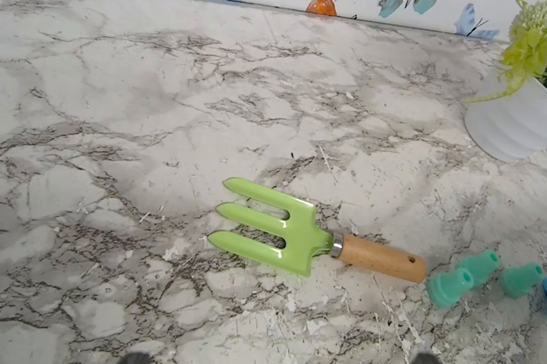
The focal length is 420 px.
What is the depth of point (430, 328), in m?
0.362
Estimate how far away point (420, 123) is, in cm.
53.8
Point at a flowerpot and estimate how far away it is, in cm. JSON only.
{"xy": [522, 122], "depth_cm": 50.0}
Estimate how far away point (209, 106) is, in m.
0.419
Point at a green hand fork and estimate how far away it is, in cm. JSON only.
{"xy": [308, 241], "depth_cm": 36.0}
